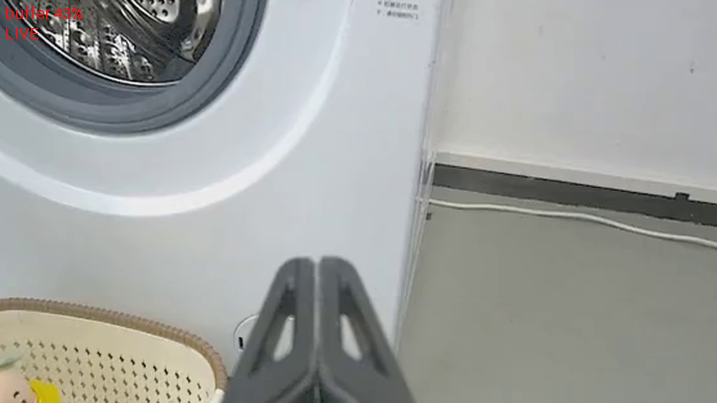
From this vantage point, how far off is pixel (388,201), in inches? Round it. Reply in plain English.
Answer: Pixel (388,201) has a depth from the camera of 21 inches.
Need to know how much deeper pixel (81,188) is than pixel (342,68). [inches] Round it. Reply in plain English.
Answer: The depth gap between pixel (342,68) and the farther pixel (81,188) is 5 inches.
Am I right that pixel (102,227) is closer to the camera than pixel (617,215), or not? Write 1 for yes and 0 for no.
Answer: 1
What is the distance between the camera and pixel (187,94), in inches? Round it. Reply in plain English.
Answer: Along the camera's viewing axis, pixel (187,94) is 21 inches out.
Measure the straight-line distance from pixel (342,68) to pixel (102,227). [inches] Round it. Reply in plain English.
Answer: The actual distance between pixel (342,68) and pixel (102,227) is close to 12 inches.
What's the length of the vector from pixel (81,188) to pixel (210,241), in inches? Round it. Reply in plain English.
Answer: Going straight from pixel (81,188) to pixel (210,241) covers 6 inches.
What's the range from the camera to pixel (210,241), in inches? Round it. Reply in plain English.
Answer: From the viewpoint of this photo, pixel (210,241) is 23 inches away.
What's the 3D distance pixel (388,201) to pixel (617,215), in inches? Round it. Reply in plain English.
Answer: The real-world distance between pixel (388,201) and pixel (617,215) is approximately 27 inches.
